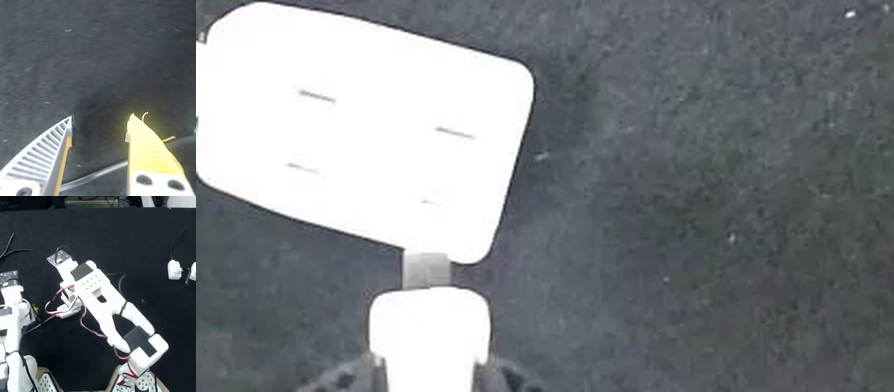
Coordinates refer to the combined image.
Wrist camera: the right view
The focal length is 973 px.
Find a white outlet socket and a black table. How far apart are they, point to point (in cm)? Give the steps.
White outlet socket: at (360, 129), depth ≈ 14.9 cm
Black table: at (886, 80), depth ≈ 15.7 cm
Offset in the image plane ≈ 8.4 cm
Depth offset = 15.7 - 14.9 = 0.8 cm
Total distance = sqrt(offset in the image plane^2 + depth offset^2) = sqrt(8.4^2 + 0.8^2) = 8.4 cm
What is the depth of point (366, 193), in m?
0.153
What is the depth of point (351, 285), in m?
0.176
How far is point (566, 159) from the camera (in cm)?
16.5
